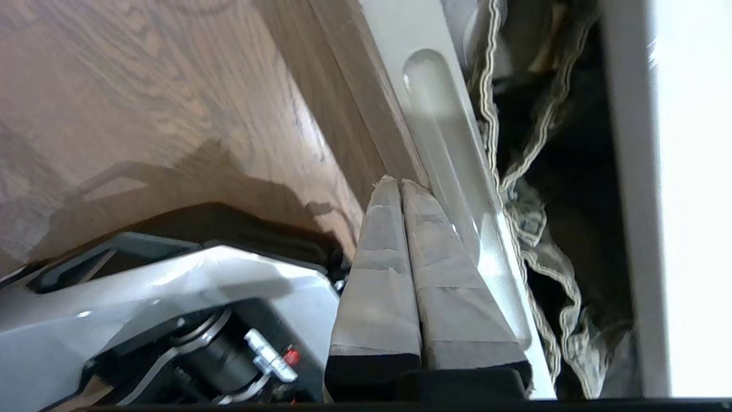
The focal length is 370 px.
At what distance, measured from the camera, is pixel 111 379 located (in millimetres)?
626

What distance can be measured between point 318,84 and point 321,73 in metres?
0.021

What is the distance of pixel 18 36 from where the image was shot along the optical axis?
587 mm

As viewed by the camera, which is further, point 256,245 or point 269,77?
point 269,77

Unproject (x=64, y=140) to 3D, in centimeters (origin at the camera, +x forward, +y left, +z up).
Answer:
(65.8, 54.7, 12.9)

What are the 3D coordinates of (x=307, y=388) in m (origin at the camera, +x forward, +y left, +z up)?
(0.658, 0.110, -0.314)

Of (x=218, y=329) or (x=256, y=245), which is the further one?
(x=218, y=329)

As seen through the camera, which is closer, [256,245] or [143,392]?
[256,245]

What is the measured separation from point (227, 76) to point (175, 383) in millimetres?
554

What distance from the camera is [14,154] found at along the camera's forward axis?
65.3cm

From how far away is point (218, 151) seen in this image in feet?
2.339

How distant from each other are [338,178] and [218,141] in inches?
9.55

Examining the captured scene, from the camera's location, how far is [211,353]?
64.4 centimetres

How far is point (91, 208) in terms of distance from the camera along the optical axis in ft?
2.340

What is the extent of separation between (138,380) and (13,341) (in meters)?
0.188

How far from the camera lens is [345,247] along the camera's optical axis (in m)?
0.837

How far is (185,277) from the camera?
0.519m

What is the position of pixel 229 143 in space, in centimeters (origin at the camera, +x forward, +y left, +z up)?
(70.9, 26.8, 13.2)

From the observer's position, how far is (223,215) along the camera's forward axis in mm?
653

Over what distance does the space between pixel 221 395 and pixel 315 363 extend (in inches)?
7.78

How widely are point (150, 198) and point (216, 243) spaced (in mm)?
299
